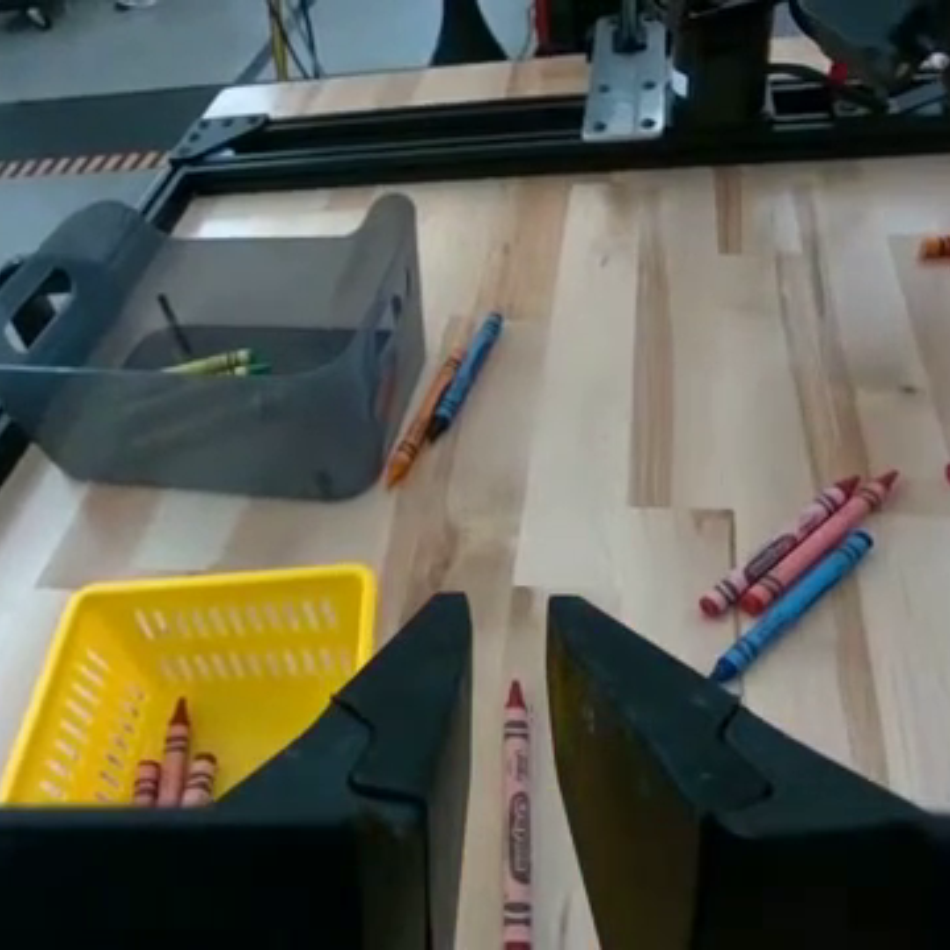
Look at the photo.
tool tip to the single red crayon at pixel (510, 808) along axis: 13.4cm
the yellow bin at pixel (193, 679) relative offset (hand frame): 10.3cm left, then 12.8cm down, then 18.6cm forward
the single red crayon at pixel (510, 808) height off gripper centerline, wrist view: 14.4cm down
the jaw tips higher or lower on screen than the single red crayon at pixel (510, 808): higher
